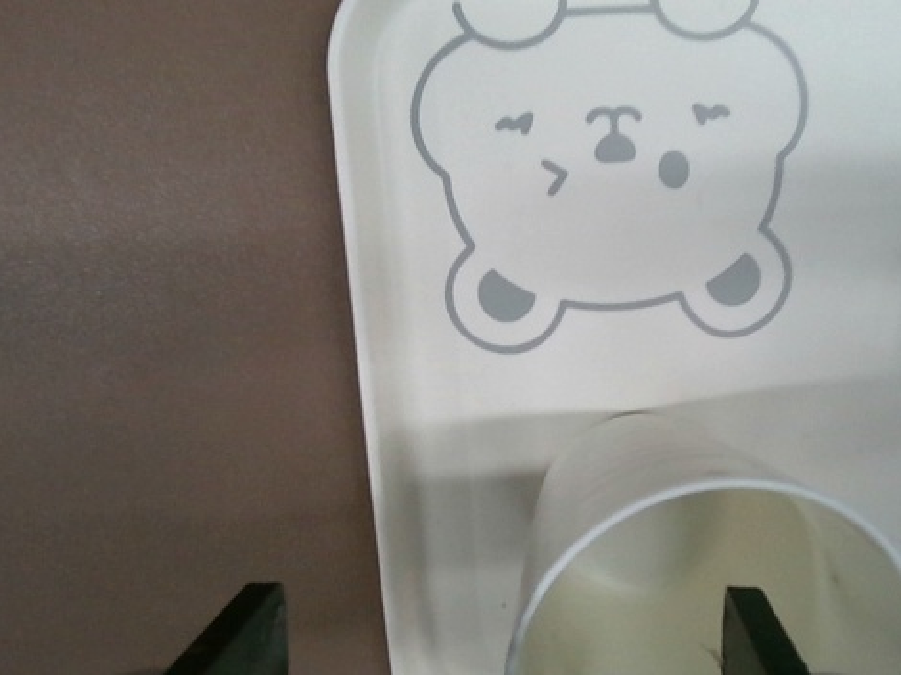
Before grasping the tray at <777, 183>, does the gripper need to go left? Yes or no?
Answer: no
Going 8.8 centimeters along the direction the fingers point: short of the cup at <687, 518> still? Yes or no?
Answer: no
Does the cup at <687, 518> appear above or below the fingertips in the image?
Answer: above
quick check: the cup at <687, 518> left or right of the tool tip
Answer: right
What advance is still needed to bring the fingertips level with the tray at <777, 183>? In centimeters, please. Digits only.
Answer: 4.4
